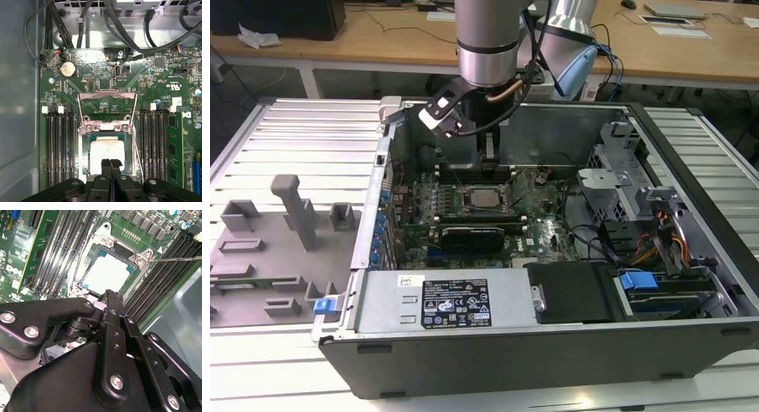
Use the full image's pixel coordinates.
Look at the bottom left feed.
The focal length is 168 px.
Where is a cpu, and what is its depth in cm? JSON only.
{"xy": [109, 273], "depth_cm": 19.6}
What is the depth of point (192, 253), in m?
0.188
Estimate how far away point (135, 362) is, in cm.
8.9
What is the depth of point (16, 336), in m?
0.063
